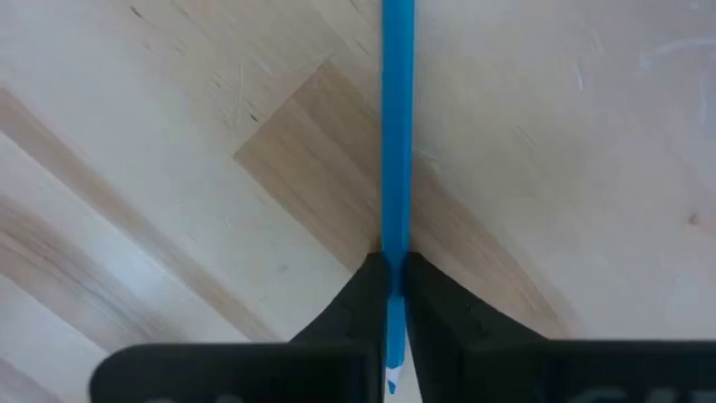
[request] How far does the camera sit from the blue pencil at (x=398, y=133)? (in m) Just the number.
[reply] 0.080
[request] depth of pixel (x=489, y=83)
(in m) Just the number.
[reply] 0.076
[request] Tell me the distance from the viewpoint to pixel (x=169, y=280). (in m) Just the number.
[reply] 0.095
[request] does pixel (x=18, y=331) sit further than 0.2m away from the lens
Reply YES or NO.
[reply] NO
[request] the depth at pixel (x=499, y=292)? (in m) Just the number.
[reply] 0.094
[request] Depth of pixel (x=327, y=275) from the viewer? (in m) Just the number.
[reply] 0.093
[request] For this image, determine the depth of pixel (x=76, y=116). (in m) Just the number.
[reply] 0.081
